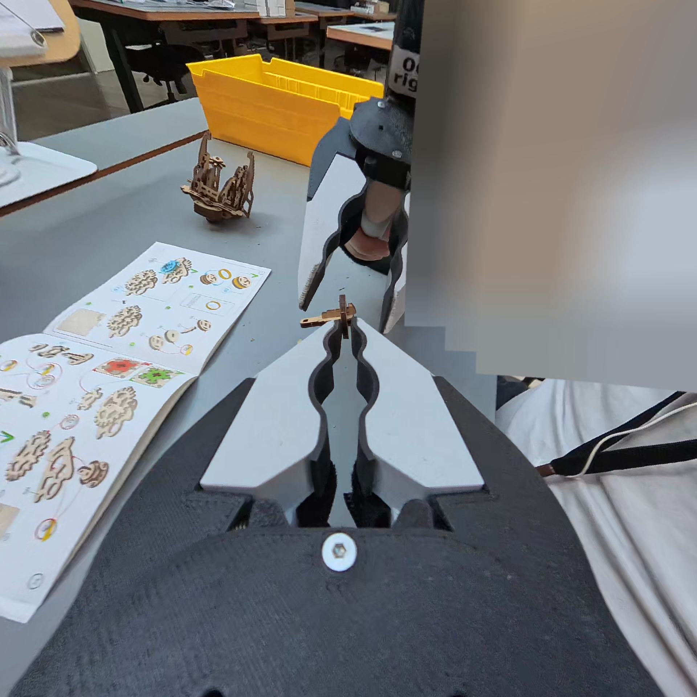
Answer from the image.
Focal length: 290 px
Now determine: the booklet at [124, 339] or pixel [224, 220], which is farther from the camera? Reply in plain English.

The more distant is pixel [224, 220].

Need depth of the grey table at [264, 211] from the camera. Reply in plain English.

About 0.420 meters from the camera.

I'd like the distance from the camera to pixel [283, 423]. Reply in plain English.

The depth is 0.079 meters.

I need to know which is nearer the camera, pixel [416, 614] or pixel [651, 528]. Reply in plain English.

Pixel [416, 614], it seems.

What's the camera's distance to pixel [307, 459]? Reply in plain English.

0.070 meters.

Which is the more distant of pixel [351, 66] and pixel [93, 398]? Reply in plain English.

I think pixel [351, 66].

